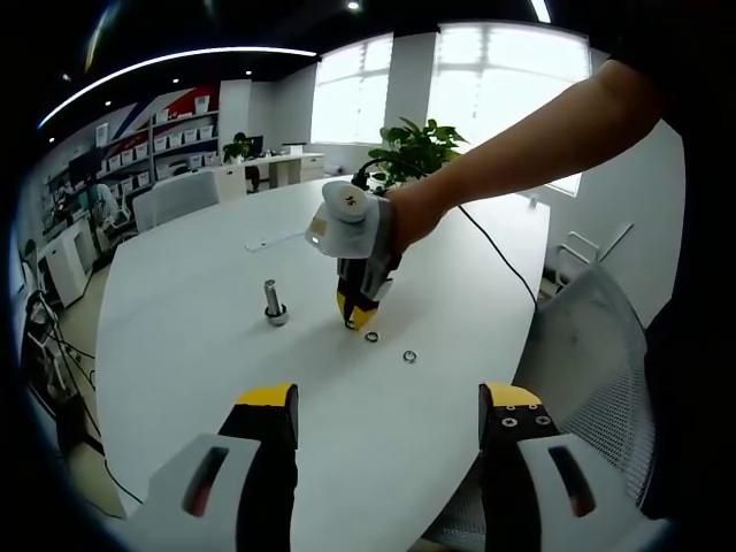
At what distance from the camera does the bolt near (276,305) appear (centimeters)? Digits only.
32.3

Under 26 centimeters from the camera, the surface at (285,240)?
nope

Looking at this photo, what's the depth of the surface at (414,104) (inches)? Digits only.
94.5

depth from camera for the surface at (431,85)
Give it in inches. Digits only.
84.6

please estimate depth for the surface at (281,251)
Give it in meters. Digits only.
0.526

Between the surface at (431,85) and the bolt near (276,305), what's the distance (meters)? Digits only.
3.073

